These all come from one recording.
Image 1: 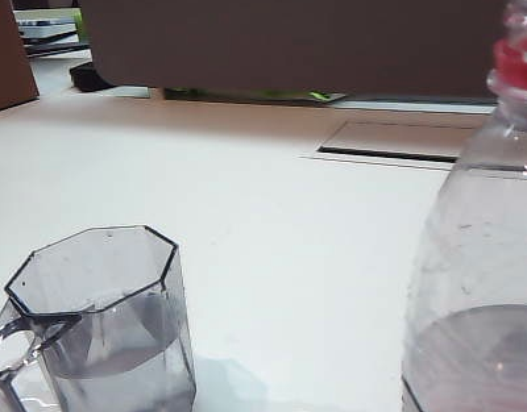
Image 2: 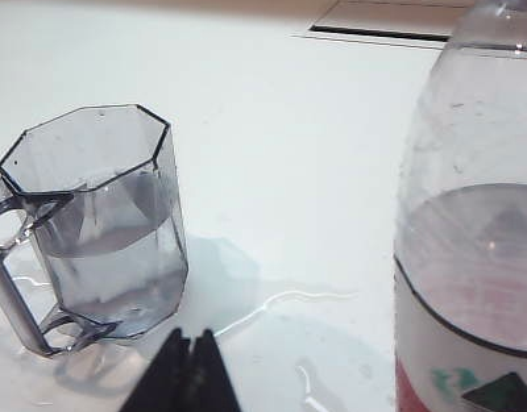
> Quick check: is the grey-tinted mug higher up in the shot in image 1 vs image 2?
no
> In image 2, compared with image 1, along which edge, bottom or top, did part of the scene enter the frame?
bottom
